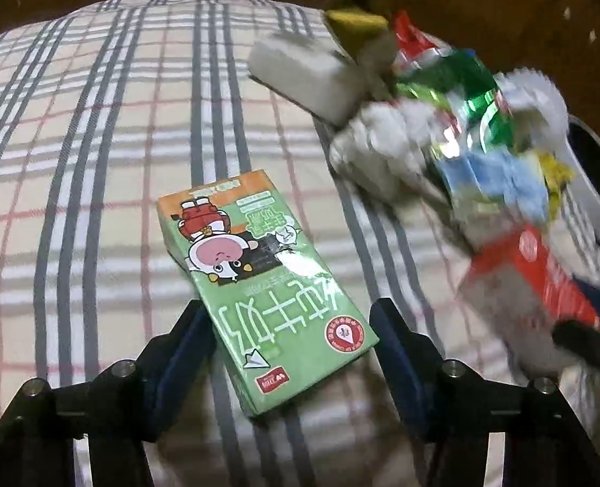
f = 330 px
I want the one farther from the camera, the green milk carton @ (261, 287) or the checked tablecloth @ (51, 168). checked tablecloth
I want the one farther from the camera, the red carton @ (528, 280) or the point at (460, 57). point at (460, 57)
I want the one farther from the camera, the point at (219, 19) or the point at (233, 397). point at (219, 19)
